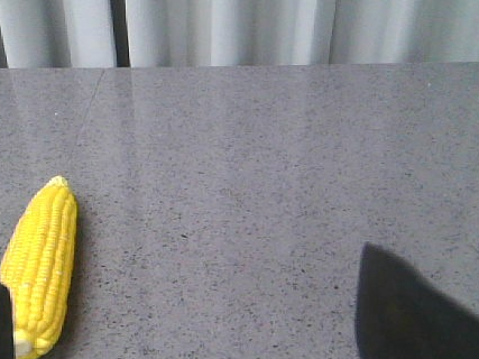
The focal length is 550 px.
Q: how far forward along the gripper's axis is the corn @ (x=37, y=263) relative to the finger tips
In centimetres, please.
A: 22.4 cm more.
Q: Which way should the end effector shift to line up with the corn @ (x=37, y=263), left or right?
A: Pretty sure it's left.
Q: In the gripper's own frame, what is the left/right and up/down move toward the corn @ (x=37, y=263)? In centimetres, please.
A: The gripper should go 9.8 cm to the left and 12.6 cm down.
